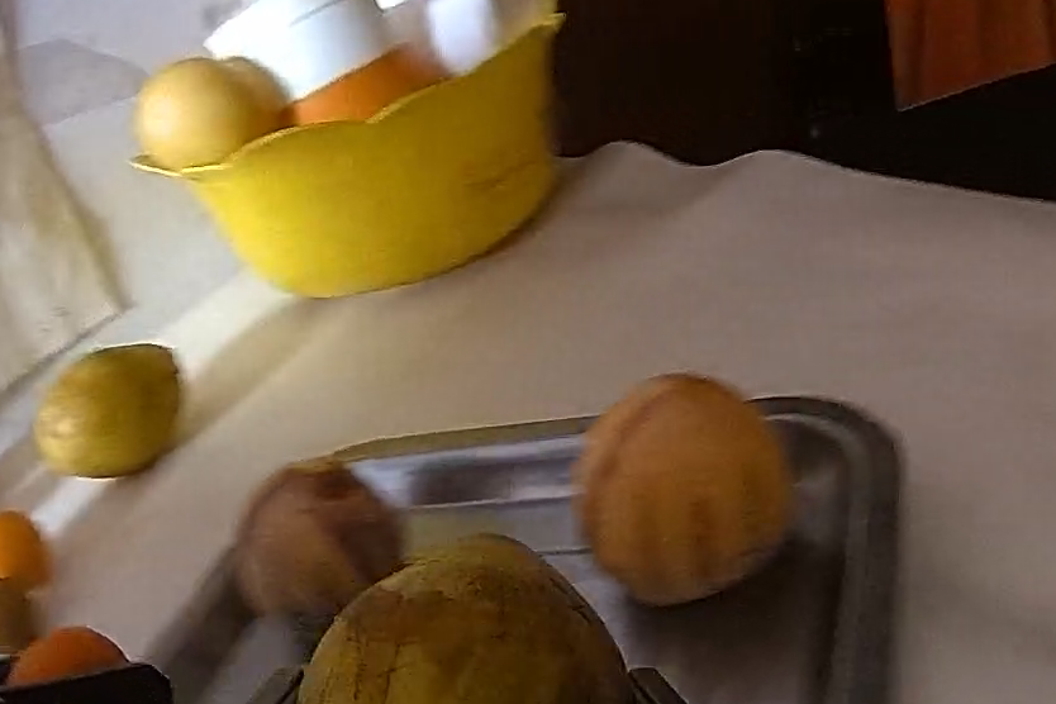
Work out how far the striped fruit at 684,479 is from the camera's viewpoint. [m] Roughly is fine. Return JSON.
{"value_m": 0.20}

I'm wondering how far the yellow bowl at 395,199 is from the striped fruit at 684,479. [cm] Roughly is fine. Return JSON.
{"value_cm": 24}

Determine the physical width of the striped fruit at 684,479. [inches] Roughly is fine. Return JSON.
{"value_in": 2}

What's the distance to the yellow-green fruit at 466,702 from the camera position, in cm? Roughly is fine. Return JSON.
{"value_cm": 11}

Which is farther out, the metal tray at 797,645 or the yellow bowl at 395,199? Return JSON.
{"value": "yellow bowl"}

